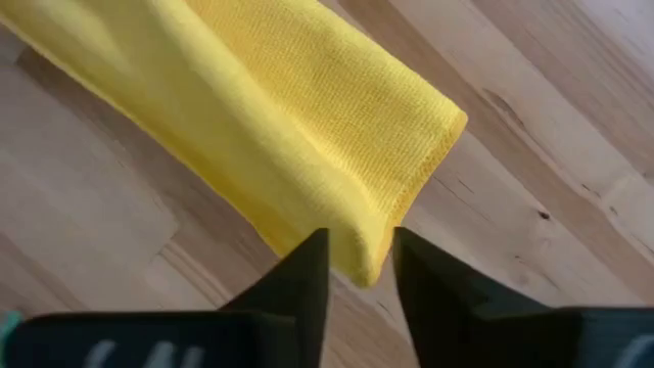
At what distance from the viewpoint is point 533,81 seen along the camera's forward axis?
165 mm

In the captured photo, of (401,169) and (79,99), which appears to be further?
(79,99)

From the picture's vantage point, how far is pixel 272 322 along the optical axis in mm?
42

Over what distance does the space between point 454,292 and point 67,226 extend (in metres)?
0.206

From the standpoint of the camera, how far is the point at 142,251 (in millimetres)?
182

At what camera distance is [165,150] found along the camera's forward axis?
0.573 feet

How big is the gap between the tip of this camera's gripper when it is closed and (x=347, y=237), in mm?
19

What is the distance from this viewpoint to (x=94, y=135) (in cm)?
17.4

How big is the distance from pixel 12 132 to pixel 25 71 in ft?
0.109

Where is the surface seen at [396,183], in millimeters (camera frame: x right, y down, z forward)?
(28, -1, 144)

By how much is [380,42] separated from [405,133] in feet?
0.174

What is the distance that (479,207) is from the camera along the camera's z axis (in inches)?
6.86

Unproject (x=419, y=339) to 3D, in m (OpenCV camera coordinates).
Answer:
(0.022, 0.039, 0.082)

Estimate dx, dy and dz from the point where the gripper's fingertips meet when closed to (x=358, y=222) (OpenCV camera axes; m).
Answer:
(-0.001, -0.004, 0.019)

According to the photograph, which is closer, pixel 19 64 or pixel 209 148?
pixel 209 148

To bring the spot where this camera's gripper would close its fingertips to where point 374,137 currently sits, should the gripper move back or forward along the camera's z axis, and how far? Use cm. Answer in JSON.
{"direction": "forward", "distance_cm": 3.7}

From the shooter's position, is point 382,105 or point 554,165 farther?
point 554,165

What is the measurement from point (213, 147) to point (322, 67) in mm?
59

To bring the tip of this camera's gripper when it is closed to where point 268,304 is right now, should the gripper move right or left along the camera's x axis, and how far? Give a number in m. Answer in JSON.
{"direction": "left", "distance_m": 0.022}

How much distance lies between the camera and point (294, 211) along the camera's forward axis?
0.135 metres

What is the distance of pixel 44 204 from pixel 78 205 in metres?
0.019

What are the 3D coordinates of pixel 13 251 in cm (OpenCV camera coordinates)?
(-17.8, 3.8, 18.4)

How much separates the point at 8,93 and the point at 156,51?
10.4 cm

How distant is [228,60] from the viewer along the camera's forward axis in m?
0.139

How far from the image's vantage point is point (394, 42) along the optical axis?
6.46 inches
